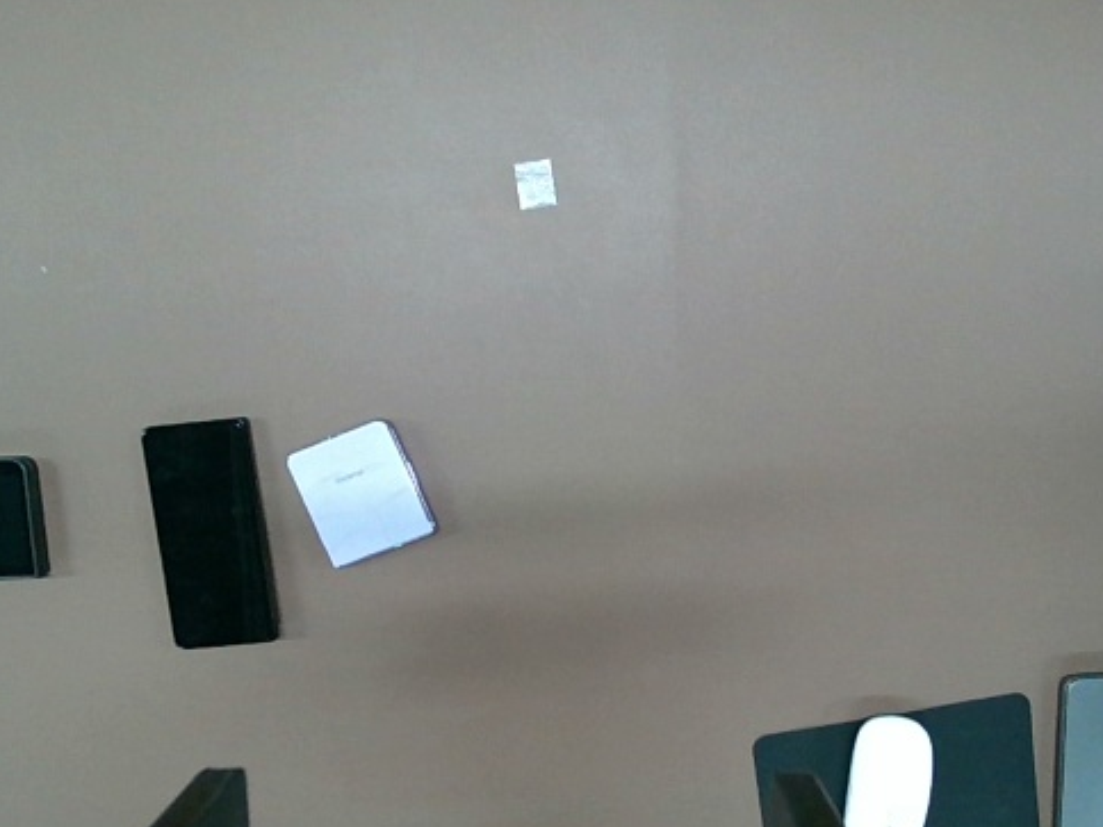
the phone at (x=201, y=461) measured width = 7 cm
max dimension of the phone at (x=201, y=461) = 15 cm
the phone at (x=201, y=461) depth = 59 cm
